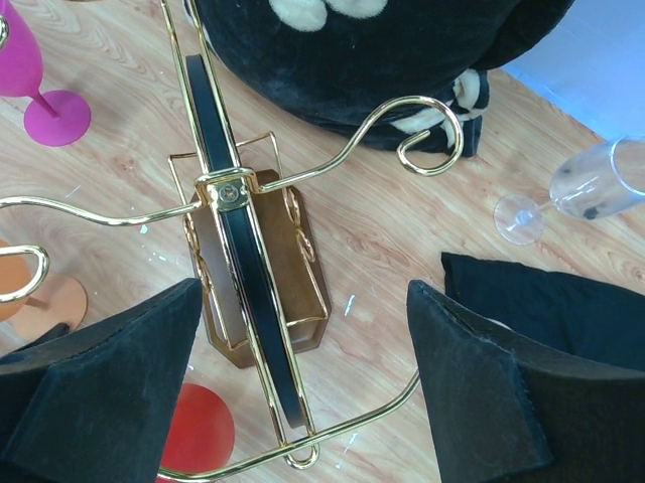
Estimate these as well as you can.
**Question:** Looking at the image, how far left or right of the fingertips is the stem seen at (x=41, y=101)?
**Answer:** Maybe 30.2cm to the left.

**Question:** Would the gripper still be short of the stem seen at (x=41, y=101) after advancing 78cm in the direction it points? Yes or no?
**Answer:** no

